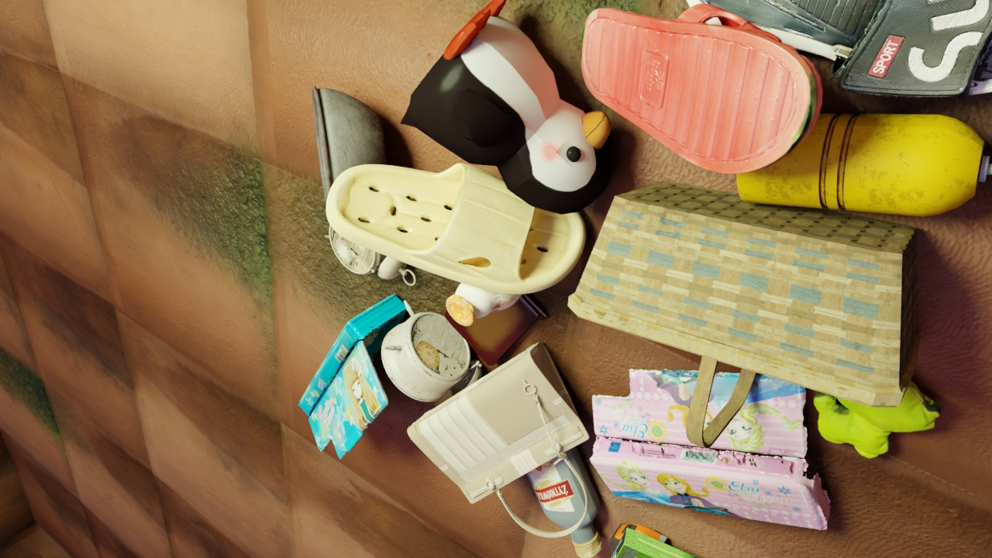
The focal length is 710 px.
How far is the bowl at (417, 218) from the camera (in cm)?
78.9
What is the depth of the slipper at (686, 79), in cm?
53.2
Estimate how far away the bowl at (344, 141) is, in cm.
78.9
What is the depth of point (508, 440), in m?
0.773
